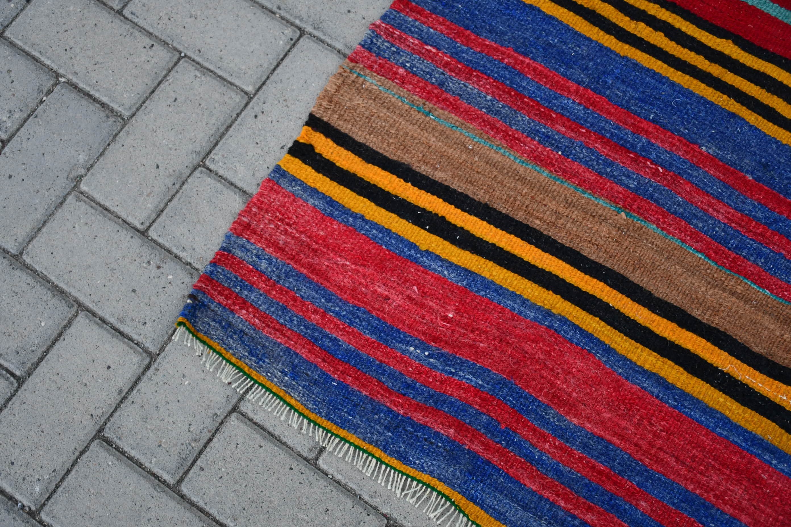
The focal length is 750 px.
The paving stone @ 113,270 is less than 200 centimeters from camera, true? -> yes
